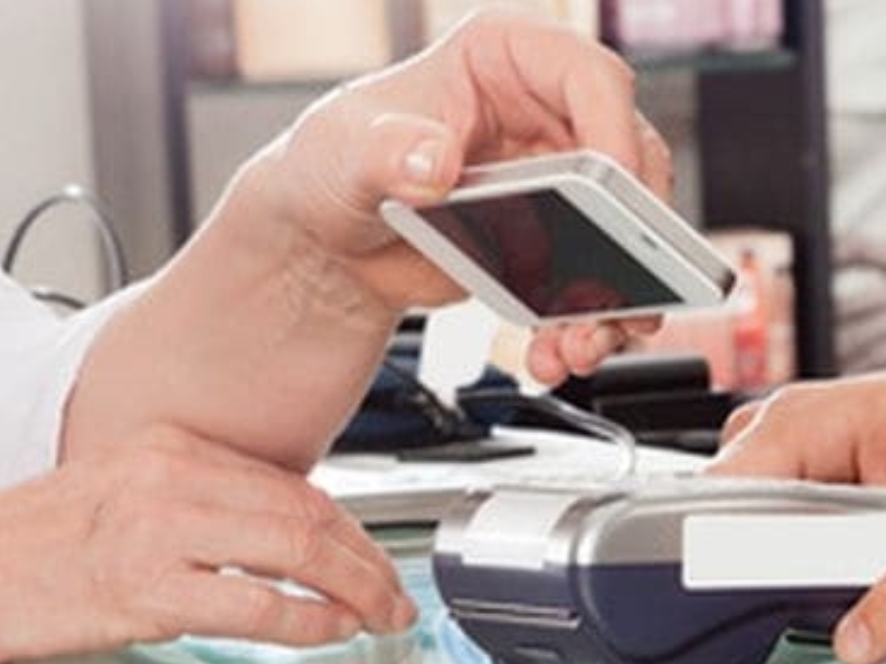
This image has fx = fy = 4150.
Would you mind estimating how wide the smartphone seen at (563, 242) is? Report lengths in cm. 5.2 centimeters, roughly.
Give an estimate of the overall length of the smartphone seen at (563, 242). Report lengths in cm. I'd guess 11.0 centimeters.
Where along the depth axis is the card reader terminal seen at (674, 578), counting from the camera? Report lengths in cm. Estimated at 117.5 centimeters.
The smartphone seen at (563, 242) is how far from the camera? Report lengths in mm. 1283 millimeters, roughly.
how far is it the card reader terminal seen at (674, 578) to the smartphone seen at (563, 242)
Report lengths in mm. Somewhere around 149 millimeters.
